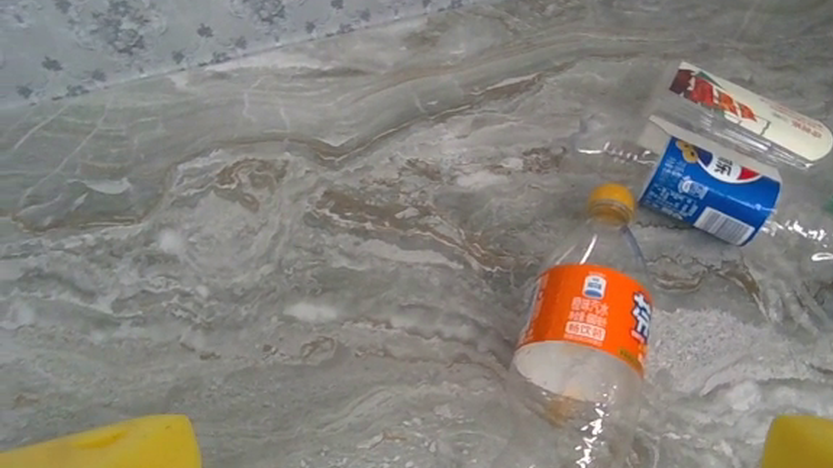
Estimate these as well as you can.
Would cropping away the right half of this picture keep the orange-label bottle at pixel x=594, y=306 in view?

no

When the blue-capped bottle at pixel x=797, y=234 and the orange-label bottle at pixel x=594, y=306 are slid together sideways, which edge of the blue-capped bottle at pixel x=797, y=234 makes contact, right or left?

left

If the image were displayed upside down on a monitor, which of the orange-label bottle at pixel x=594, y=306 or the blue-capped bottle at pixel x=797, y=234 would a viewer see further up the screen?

the orange-label bottle

